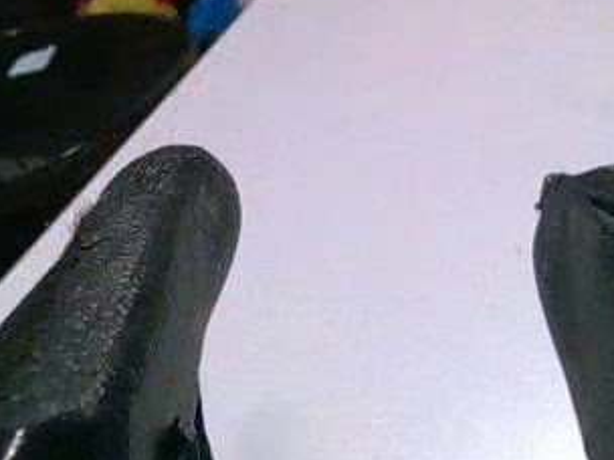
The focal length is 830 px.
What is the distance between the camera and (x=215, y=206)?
93mm

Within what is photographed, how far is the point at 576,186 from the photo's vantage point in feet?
0.290

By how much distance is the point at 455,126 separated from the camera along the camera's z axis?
1.449ft

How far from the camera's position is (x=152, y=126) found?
1.775 feet

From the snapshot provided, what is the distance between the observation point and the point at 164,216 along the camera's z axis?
0.079 metres

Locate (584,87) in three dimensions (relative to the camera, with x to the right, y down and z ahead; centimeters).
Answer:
(15.2, -7.8, 44.2)

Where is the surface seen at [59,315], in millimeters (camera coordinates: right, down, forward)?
(-20, 7, 68)

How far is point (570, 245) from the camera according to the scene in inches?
3.51

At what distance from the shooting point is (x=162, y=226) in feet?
0.254

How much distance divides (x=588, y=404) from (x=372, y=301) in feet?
0.836

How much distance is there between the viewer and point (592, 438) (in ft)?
0.293

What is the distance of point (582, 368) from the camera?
9.0 centimetres

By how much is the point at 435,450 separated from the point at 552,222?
19.6 cm

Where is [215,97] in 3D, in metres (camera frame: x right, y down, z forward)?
(-0.062, -0.089, 0.551)
